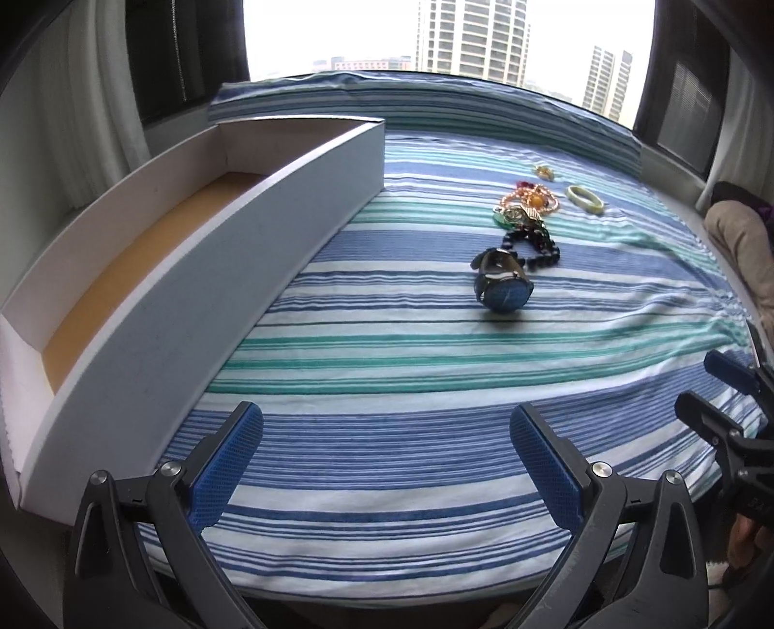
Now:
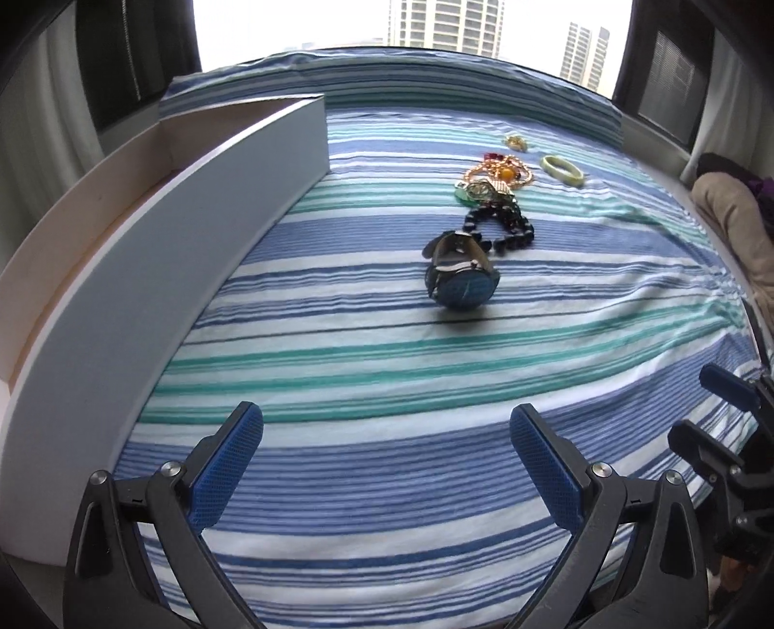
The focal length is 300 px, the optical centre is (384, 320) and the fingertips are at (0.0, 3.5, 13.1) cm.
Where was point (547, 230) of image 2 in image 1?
[571, 252]
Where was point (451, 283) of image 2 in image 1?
[495, 290]
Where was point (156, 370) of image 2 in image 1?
[227, 349]
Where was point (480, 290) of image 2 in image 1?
[518, 297]
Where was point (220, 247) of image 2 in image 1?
[292, 248]
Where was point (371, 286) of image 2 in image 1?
[429, 288]
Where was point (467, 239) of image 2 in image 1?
[506, 256]
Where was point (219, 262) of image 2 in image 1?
[291, 260]
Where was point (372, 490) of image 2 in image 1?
[432, 450]
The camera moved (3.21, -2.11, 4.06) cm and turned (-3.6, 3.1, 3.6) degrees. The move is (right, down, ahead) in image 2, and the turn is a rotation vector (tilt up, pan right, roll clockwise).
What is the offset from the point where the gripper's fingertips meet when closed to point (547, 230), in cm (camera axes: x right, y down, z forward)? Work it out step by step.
Same point in image 1: (571, 252)
Lens distortion: too large to triangulate
Estimated depth ≈ 27.3 cm
Right of the camera ≈ 17.3 cm
Down from the camera ≈ -9.5 cm
From the fingertips = (right, down, depth) - fingertips = (17.3, -9.5, 27.3) - (0.0, 3.5, 13.1) = (17.3, -13.0, 14.2) cm
Between the fingers? no
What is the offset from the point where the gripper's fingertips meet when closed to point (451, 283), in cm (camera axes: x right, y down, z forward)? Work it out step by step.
Same point in image 1: (495, 290)
Lens distortion: too large to triangulate
Estimated depth ≈ 19.1 cm
Right of the camera = (x - centre x) × depth / focal length = (451 - 384) × 19.1 / 300 = 4.3 cm
Down from the camera = (y - centre y) × depth / focal length = (283 - 320) × 19.1 / 300 = -2.4 cm
From the fingertips = (right, down, depth) - fingertips = (4.3, -2.4, 19.1) - (0.0, 3.5, 13.1) = (4.3, -5.9, 6.0) cm
Between the fingers? no
